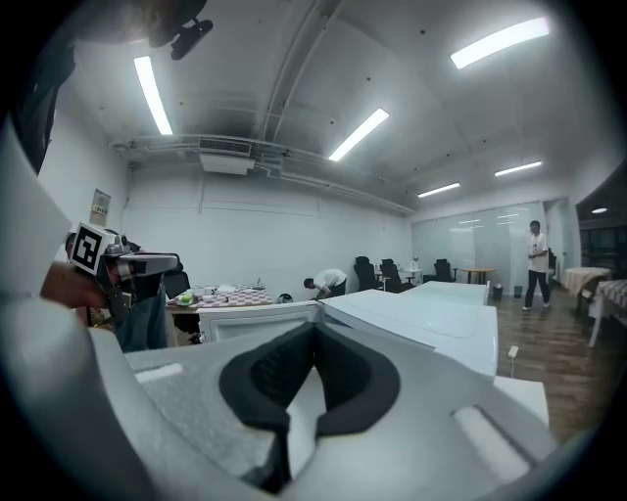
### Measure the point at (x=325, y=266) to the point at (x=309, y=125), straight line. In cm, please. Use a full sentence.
Measured point to point, the point at (x=325, y=266) and the point at (x=309, y=125) are 326.7 centimeters apart.

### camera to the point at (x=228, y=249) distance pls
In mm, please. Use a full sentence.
The range from the camera to the point at (x=228, y=249) is 2851 millimeters.

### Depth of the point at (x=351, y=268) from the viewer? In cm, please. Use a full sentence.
Measured from the camera, the point at (x=351, y=268) is 411.7 centimeters away.

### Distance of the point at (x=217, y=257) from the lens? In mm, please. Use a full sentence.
The point at (x=217, y=257) lies at roughly 2745 millimeters from the camera.

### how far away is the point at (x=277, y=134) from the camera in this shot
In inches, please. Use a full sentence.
Along the camera's viewing axis, the point at (x=277, y=134) is 105.9 inches out.

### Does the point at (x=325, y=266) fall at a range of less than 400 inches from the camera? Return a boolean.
True

